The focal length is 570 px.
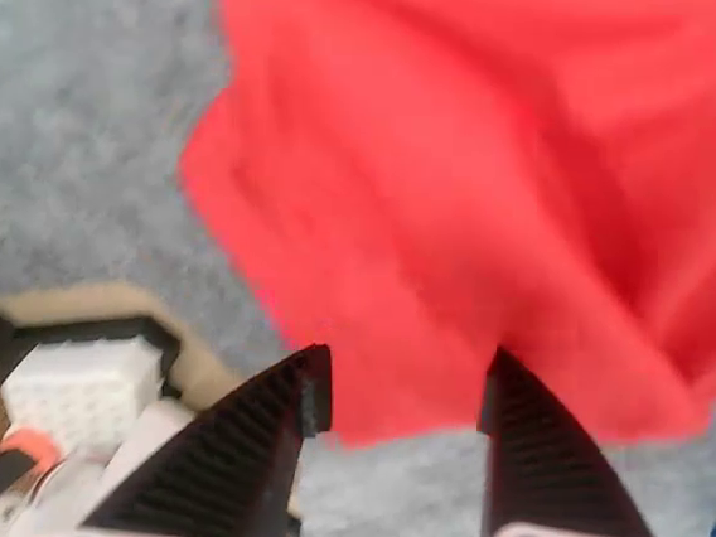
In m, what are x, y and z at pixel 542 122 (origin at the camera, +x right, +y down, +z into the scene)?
(0.039, -0.031, 0.119)

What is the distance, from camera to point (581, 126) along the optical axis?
117 millimetres

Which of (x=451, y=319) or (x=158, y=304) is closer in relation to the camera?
(x=451, y=319)

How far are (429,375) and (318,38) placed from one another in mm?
97

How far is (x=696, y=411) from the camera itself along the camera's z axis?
0.14 m

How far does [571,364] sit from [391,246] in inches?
2.18

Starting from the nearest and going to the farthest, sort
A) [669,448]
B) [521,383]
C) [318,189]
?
[521,383]
[318,189]
[669,448]

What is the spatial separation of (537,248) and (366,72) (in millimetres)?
55

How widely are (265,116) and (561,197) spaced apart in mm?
70

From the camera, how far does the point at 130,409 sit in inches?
7.54

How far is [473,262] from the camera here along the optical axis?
14.0 centimetres

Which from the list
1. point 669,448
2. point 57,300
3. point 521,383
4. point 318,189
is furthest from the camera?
point 57,300

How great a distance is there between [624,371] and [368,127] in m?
0.09

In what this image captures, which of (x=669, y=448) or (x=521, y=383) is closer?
(x=521, y=383)

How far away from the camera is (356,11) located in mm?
114

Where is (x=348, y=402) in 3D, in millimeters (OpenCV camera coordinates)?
(-3, 43, 183)

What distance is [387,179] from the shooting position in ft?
0.43

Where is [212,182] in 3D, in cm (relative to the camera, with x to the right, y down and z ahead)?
(-3.7, -2.2, 14.6)

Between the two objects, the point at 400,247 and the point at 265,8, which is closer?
the point at 265,8

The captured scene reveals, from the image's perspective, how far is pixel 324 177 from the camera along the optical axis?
13.8 cm

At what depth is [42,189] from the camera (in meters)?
0.16

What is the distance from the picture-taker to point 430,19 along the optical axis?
113mm

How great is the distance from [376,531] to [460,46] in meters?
0.19
